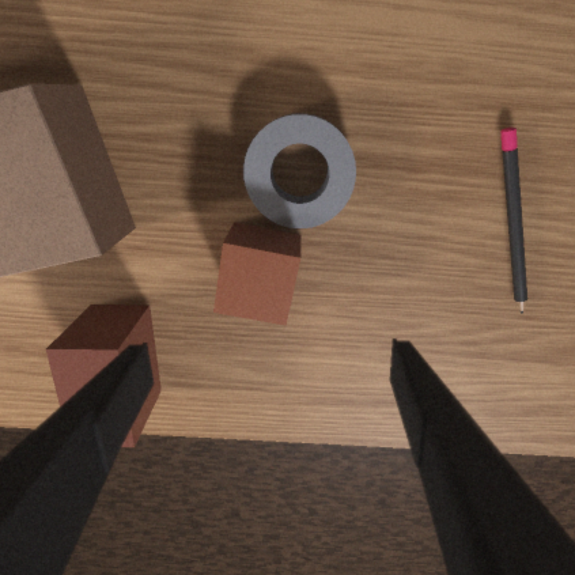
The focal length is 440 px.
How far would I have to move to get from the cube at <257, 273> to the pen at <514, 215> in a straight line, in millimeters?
about 153mm
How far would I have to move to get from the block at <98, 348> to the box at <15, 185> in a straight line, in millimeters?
about 91mm
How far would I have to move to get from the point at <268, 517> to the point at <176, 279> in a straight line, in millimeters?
about 1466mm
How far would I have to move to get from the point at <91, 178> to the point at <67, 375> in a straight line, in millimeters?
about 109mm
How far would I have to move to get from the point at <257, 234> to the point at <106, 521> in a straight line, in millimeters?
about 1650mm
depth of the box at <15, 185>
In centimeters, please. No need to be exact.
about 21cm
